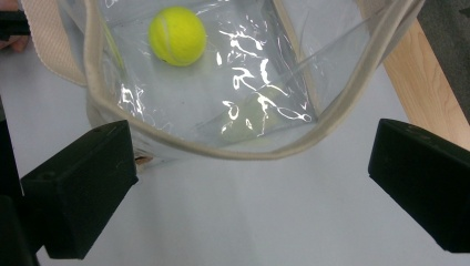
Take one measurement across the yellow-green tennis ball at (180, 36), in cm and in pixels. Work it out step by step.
Physical size: about 6.5 cm
Endpoints: (149, 36), (205, 36)
Size in pixels = 205 - 149 = 56 px
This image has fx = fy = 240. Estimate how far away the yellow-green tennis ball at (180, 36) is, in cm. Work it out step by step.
Depth = focal length * physical size / size in pixels = 240 * 6.5 / 56 = 27.9 cm
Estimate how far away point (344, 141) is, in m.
0.32
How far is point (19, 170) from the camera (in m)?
0.29
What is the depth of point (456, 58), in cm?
103.1
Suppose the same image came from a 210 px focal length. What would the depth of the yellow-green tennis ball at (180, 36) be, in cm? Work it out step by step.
Depth = focal length * physical size / size in pixels = 210 * 6.5 / 56 = 24.4 cm
